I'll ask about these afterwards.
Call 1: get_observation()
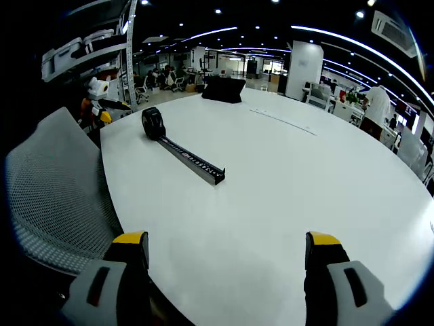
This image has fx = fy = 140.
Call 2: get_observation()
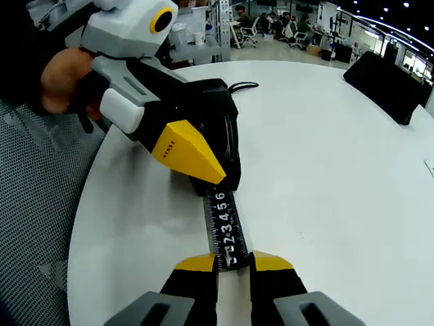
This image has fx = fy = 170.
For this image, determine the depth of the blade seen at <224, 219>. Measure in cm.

About 12.3 cm.

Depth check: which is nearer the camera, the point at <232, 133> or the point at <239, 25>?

The point at <232, 133>.

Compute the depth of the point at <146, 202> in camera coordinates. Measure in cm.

About 15.9 cm.

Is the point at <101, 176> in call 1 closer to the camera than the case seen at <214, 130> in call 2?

No.

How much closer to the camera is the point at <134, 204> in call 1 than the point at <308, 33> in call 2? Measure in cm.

286.2 cm.

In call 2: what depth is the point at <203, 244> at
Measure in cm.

About 12.9 cm.

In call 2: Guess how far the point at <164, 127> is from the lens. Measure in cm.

About 10.4 cm.

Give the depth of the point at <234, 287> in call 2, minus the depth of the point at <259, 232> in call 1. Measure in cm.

-7.8 cm.

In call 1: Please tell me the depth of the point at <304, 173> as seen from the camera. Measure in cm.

About 27.7 cm.

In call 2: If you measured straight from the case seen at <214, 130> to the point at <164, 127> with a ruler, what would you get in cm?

About 3.8 cm.

